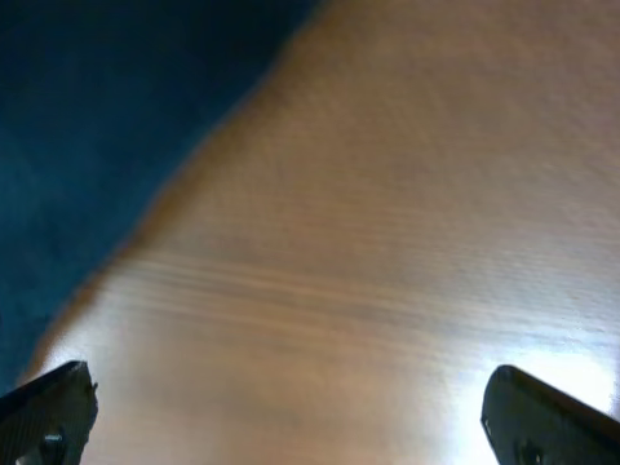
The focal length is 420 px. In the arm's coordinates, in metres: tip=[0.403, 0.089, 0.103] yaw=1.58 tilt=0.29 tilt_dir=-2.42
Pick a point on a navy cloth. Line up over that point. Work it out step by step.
Navy cloth: pixel (53, 97)
Where the gripper would land: (335, 255)
Offset right in the picture ≈ -0.148 m
Offset up in the picture ≈ 0.075 m
Picture right, in the arm's axes = (cos(yaw), sin(yaw)) = (cos(1.58), sin(1.58)) = (-0.009, 1.000)
Picture up, in the arm's axes = (-sin(yaw), cos(yaw)) = (-1.000, -0.009)
Move = offset right × picture right + offset up × picture up = -0.148 × (-0.009, 1.000) + 0.075 × (-1.000, -0.009) = (-0.074, -0.149) m
Goal = tip + move = (0.403, 0.089) + (-0.074, -0.149) = (0.329, -0.060) m
Length of the move = √((-0.074)² + (-0.149)²) = 0.166 m
Already lined up (within 0.02 m)? 0.166 ≥ 0.02, so no
